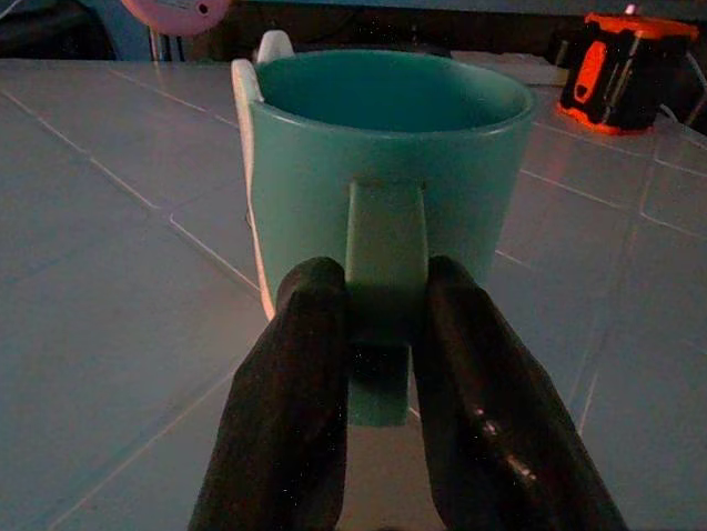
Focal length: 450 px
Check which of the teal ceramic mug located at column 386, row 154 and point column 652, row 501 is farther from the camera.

Point column 652, row 501.

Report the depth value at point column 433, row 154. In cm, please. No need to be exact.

Approx. 9 centimetres.

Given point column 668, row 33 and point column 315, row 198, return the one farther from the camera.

Point column 668, row 33.

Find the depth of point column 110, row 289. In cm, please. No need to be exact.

Approx. 18 centimetres.

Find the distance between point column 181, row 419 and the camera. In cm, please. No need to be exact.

Approx. 13 centimetres.

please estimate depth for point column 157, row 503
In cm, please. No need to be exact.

Approx. 11 centimetres.

